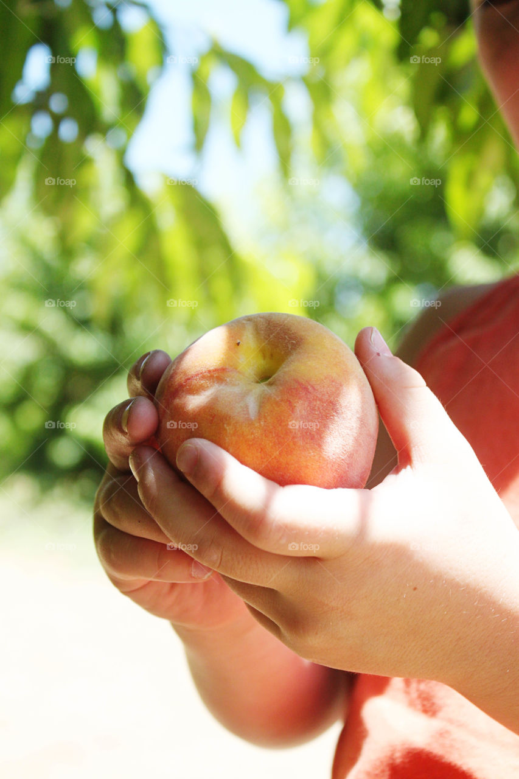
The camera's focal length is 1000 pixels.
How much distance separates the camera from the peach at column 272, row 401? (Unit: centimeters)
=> Close to 32 cm.
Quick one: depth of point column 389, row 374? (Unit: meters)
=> 0.32 m from the camera.
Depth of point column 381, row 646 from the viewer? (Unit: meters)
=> 0.30 m, roughly.
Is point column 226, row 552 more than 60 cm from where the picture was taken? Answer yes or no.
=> no
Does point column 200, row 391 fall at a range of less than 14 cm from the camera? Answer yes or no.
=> no
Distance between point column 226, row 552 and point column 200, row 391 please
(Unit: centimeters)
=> ~6 cm
